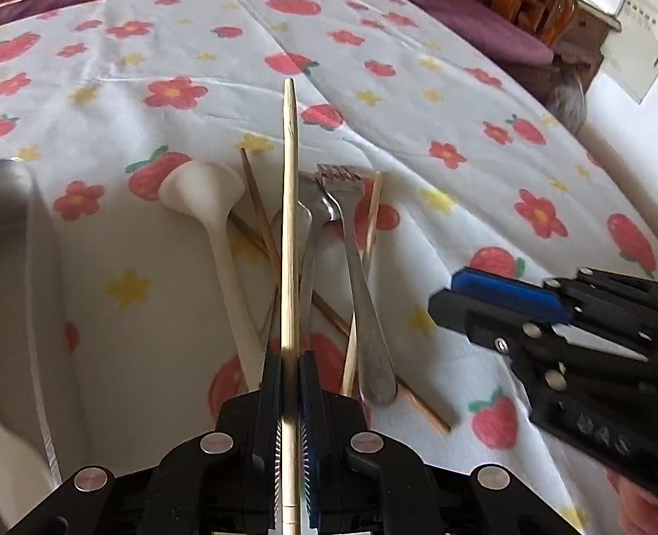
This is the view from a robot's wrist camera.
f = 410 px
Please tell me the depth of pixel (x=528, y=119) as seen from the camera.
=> 0.423 meters
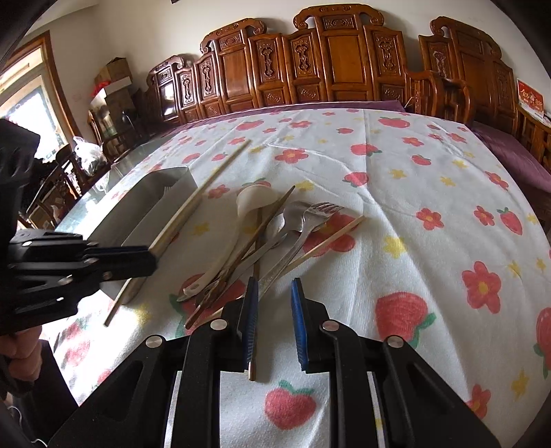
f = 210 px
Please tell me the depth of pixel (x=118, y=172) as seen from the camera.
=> 0.643 meters
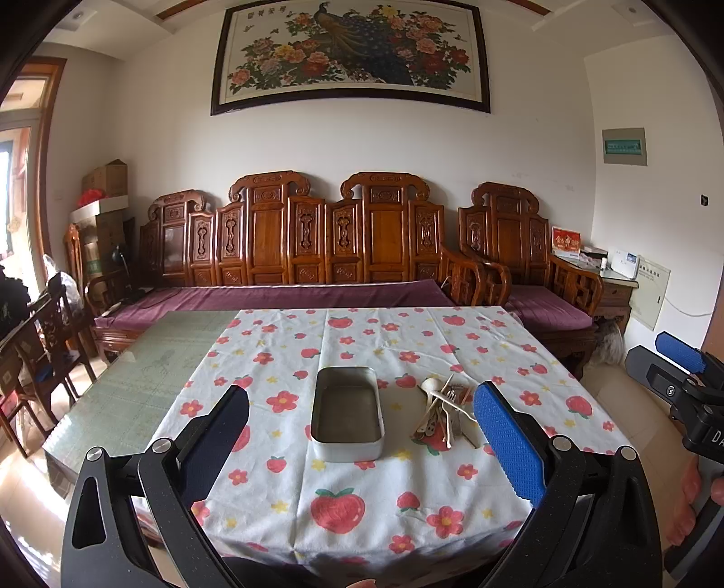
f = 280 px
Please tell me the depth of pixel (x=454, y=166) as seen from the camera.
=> 1.498 meters
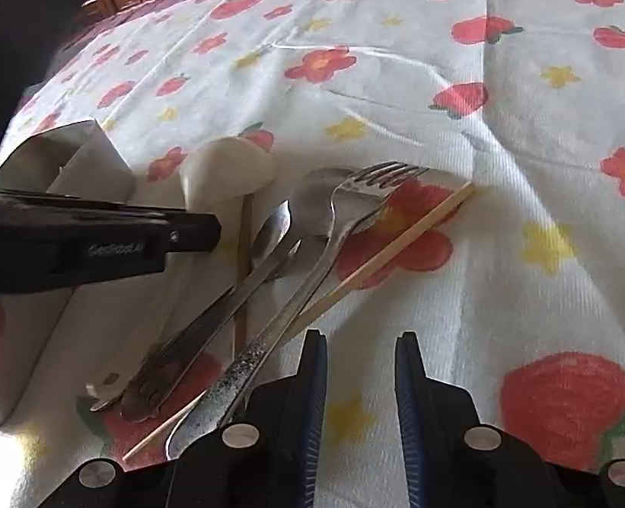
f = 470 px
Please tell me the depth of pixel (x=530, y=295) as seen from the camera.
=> 0.164 meters
